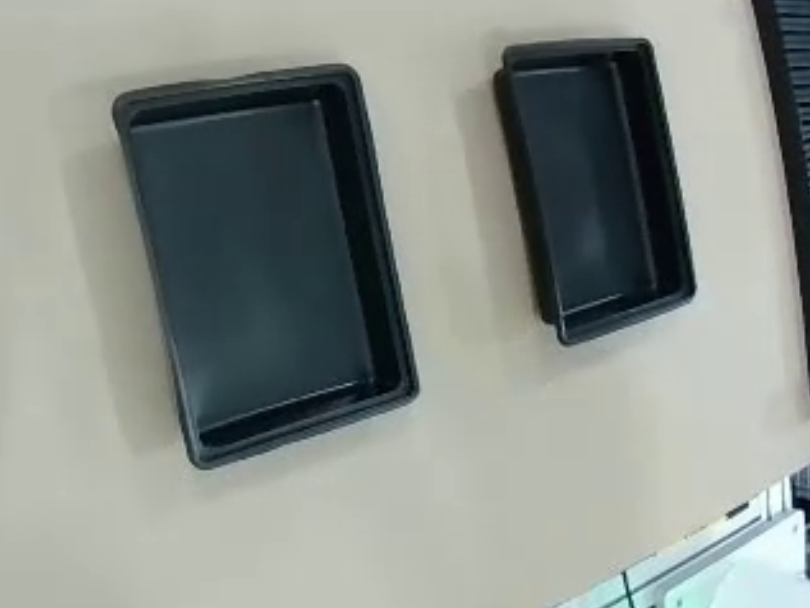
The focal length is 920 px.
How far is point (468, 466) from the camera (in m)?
0.58
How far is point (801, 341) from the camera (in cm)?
73.8
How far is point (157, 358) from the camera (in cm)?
47.1
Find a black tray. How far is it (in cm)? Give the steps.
Location: (254, 169)
Opposite edges: (233, 81), (309, 432)
Span in the image = √((309 − 233)² + (432 − 81)²) = 359 px
True span ≈ 18.8 cm
Depth = focal length × true span / span in the image = 920 × 18.8 / 359 = 48.2 cm
